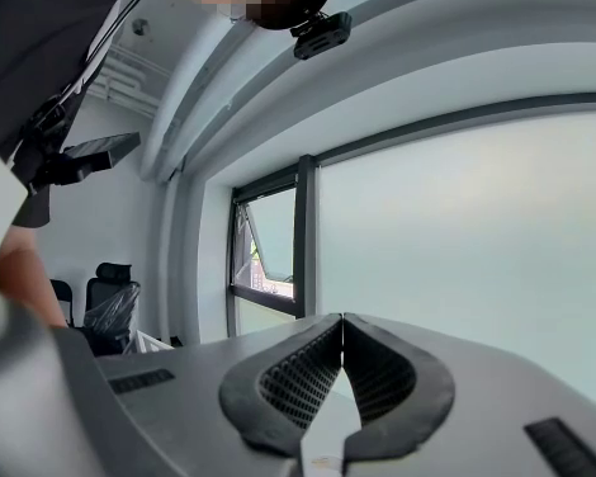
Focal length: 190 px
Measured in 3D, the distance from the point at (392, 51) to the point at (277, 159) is 83.6 centimetres.
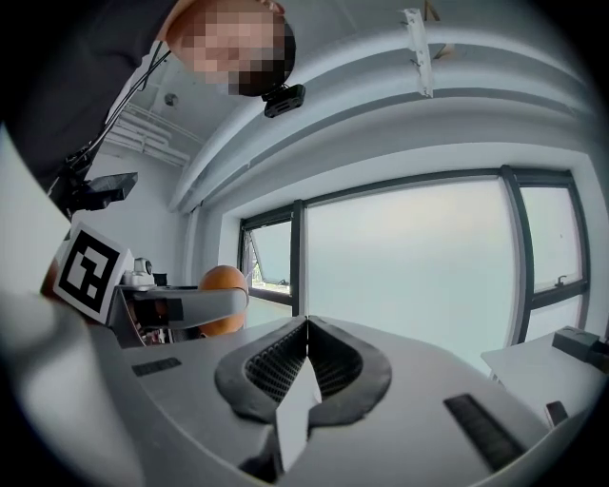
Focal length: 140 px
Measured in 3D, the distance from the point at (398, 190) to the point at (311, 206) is 70.4 centimetres.
